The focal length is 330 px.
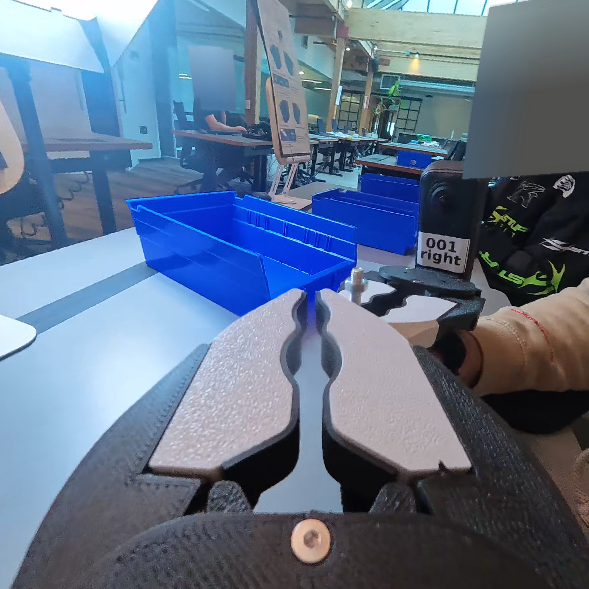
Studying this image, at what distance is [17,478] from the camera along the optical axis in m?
0.230

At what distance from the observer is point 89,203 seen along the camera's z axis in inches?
136.59

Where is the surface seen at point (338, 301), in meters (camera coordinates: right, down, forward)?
(0.016, 0.003, 0.116)

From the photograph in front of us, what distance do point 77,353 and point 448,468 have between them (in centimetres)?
38.6

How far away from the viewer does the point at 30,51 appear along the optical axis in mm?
503

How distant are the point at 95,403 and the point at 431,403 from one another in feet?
1.011

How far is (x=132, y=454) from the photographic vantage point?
0.066 m

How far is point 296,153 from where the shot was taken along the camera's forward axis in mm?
1156

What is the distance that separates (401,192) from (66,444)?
134.8 cm

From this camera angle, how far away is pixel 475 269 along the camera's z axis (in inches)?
31.98

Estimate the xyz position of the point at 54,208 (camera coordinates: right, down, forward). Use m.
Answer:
(-0.436, -0.153, 0.644)

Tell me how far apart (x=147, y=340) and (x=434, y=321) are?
12.57 inches

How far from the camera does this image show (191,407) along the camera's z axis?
0.250 feet

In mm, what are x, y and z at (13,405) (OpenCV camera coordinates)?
(-234, 95, 286)

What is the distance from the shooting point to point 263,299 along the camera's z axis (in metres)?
0.393

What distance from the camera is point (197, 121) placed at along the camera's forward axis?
381.8 centimetres
